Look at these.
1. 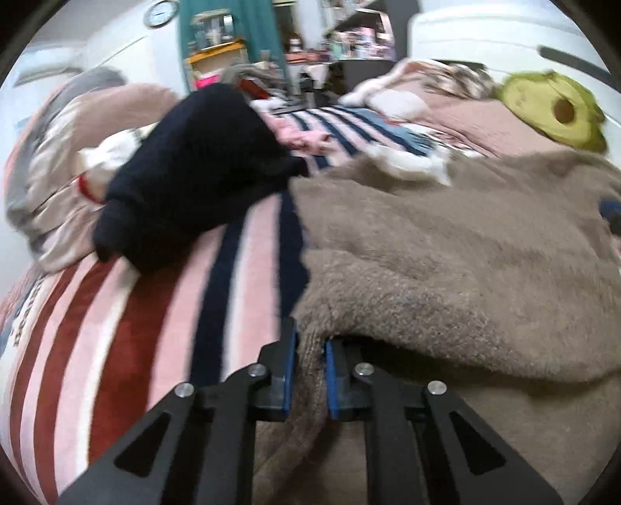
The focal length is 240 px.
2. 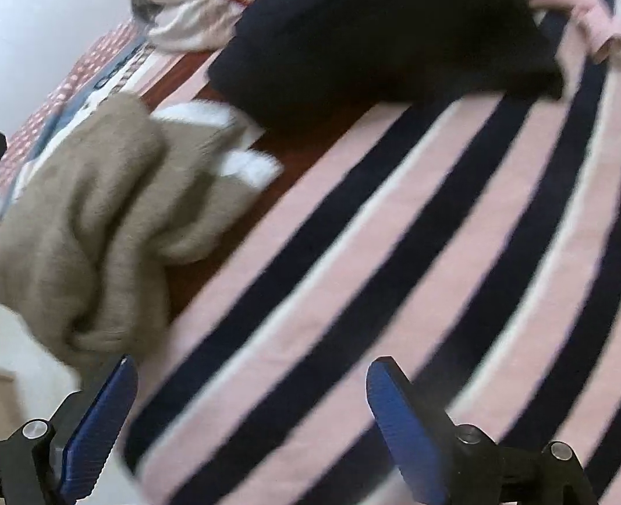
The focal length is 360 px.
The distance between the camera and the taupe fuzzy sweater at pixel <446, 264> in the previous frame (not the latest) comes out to 14.6 cm.
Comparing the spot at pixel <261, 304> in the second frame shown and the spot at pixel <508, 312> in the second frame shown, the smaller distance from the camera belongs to the spot at pixel <508, 312> in the second frame shown.
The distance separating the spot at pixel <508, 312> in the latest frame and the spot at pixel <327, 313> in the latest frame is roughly 11.8 cm.
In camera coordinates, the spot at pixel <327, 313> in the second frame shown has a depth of 23.4 cm.
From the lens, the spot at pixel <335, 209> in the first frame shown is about 18.6 cm away.
